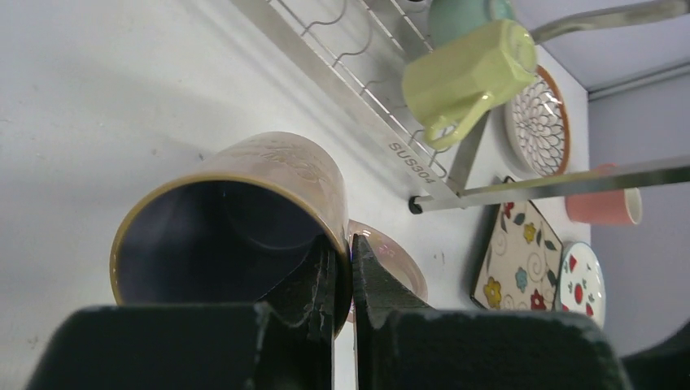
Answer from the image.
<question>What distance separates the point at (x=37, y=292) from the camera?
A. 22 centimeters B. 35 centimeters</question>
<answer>A</answer>
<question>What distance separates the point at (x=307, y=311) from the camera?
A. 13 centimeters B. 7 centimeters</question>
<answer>B</answer>
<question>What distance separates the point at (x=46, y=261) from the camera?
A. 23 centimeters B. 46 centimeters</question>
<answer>A</answer>
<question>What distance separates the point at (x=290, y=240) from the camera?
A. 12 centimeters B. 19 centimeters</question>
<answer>B</answer>
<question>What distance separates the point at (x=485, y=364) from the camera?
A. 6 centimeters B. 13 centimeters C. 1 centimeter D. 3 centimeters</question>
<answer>D</answer>
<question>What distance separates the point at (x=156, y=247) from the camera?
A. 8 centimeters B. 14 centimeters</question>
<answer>B</answer>
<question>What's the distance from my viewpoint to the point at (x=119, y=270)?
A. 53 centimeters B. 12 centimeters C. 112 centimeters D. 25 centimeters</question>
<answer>B</answer>
